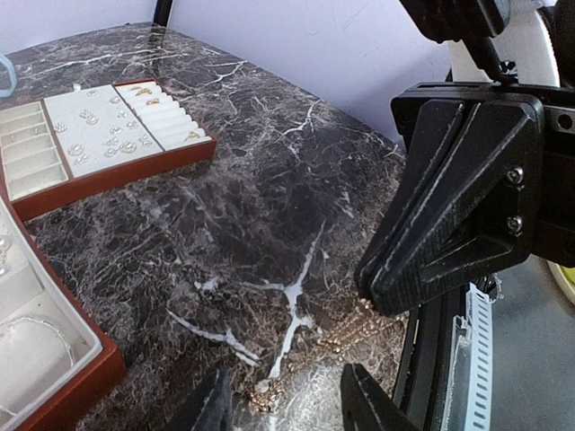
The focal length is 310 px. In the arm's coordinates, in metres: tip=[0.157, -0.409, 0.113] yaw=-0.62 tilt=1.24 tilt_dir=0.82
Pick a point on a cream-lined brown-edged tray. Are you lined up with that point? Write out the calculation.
Cream-lined brown-edged tray: at (73, 145)
Going straight down, the gripper lands at: (225, 417)
Gap right in the image ≈ -0.173 m
Gap up in the image ≈ 0.182 m
Image right, in the arm's axes = (cos(yaw), sin(yaw)) = (cos(-0.62), sin(-0.62)) = (0.814, -0.581)
Image up, in the arm's axes = (-sin(yaw), cos(yaw)) = (0.581, 0.814)
Move = gap right × image right + gap up × image up = -0.173 × (0.814, -0.581) + 0.182 × (0.581, 0.814) = (-0.035, 0.249) m
New position = tip + move = (0.157, -0.409) + (-0.035, 0.249) = (0.122, -0.160) m
Length of the move = √((-0.035)² + 0.249²) = 0.251 m
Lined up (within 0.02 m)? 0.251 ≥ 0.02, so no
